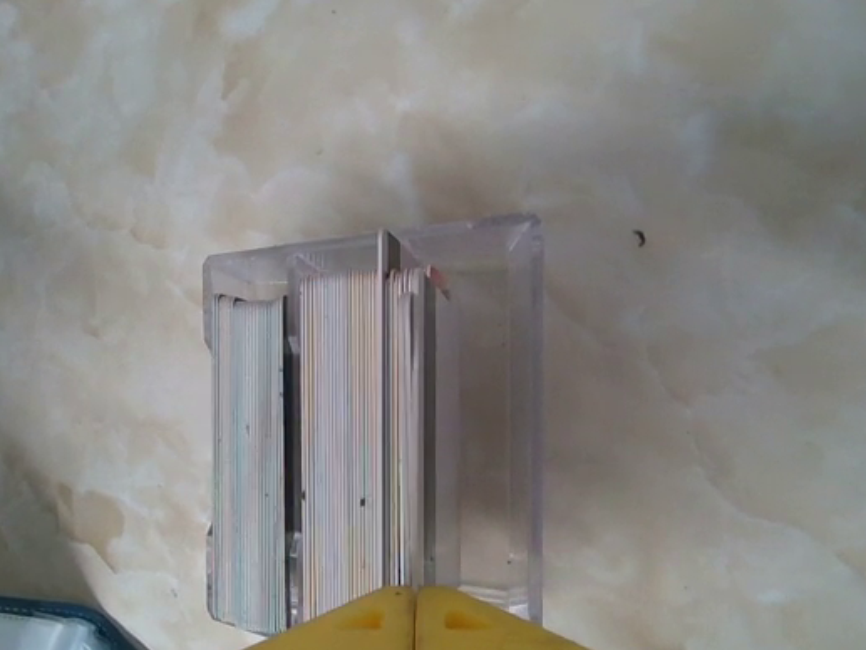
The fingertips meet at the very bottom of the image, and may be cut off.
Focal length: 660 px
[request] How far away from the fingertips is the credit cards near (339, 451) in centimeters?
[reply] approximately 5.8 centimeters
